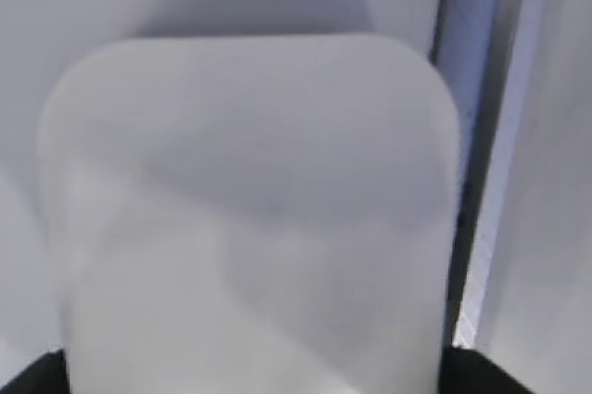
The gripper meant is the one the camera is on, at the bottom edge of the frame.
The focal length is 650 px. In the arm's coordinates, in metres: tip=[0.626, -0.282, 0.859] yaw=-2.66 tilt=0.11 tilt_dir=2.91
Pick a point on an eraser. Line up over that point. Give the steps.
Eraser: pixel (253, 227)
Going straight down, the gripper lands at: (256, 391)
Error right in the image ≈ -0.001 m
Error up in the image ≈ 0.035 m
Image right, in the arm's axes = (cos(yaw), sin(yaw)) = (cos(-2.66), sin(-2.66)) = (-0.886, -0.463)
Image up, in the arm's axes = (-sin(yaw), cos(yaw)) = (0.463, -0.886)
Move = error right × image right + error up × image up = -0.001 × (-0.886, -0.463) + 0.035 × (0.463, -0.886) = (0.017, -0.031) m
Target = tip + move = (0.626, -0.282) + (0.017, -0.031) = (0.643, -0.313) m
Length of the move = √(0.017² + (-0.031)²) = 0.035 m
Lined up before the move (within 0.02 m)? 0.035 ≥ 0.02, so no
